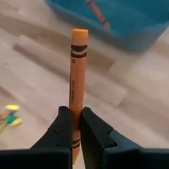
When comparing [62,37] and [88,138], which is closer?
[88,138]

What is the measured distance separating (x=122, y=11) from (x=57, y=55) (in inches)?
6.58

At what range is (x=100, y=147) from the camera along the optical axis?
0.062 metres

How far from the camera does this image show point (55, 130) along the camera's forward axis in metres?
0.072

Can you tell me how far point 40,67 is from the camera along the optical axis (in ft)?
1.213

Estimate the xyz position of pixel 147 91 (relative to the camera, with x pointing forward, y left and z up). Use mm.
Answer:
(329, -115, -13)

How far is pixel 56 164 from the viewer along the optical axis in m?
0.034

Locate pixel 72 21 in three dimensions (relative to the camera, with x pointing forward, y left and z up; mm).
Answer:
(362, 28, 136)

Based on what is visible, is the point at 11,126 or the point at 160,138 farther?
the point at 11,126

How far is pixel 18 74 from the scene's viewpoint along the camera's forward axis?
373mm

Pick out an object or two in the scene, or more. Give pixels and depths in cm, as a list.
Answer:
- orange crayon [76,84]: 9.2 cm

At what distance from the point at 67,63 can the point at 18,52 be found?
0.128 m

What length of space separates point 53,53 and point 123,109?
0.622 ft

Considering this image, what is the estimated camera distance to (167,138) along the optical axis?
0.306 meters

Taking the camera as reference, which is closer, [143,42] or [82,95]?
[82,95]

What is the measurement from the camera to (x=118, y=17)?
0.368m

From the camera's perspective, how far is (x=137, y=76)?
338 millimetres

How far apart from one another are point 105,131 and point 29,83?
1.052ft
